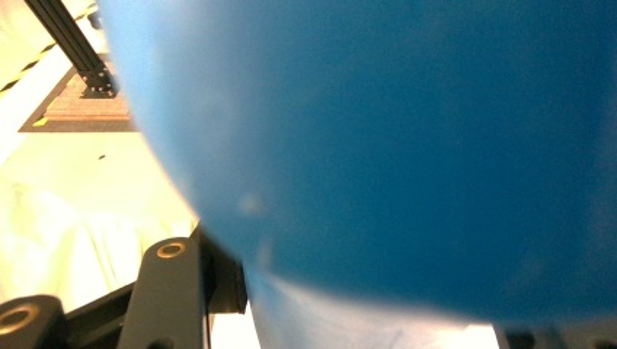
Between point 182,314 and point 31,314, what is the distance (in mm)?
26

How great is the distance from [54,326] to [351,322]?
0.191 ft

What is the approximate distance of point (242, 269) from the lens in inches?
3.11

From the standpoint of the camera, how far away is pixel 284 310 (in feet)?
0.262

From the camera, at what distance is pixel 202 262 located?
7.5 cm

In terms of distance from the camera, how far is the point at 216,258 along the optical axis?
0.078 m

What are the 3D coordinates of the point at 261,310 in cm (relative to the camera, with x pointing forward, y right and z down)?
(8.5, -1.2, 3.7)

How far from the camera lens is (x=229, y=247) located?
7.8 centimetres

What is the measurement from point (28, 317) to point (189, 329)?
0.029 metres

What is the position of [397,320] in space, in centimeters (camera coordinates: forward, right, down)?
(7.2, 2.1, 3.3)

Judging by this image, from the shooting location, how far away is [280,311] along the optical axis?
81 mm

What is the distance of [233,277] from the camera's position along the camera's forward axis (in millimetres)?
78

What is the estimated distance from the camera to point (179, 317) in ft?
0.177

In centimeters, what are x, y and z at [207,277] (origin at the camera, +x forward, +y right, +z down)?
(7.6, -2.4, 2.4)

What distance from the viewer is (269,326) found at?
87mm
